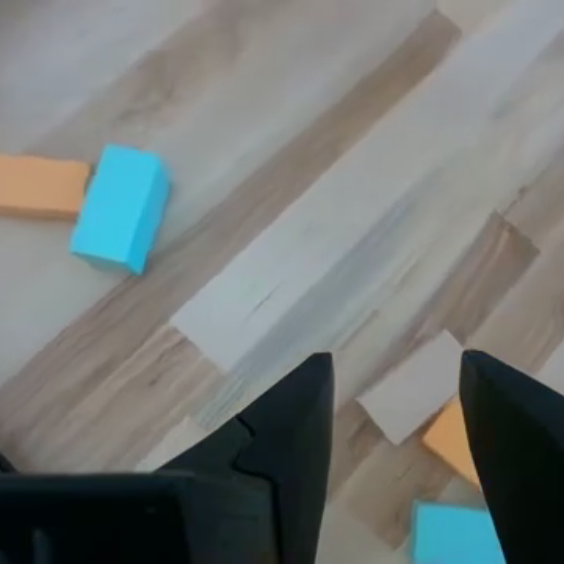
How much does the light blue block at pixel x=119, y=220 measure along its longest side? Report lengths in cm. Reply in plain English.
In the real world, the longest dimension of the light blue block at pixel x=119, y=220 is about 6.3 cm.
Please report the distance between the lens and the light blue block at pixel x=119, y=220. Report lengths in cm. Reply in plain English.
The image puts the light blue block at pixel x=119, y=220 at a depth of 26.0 cm.
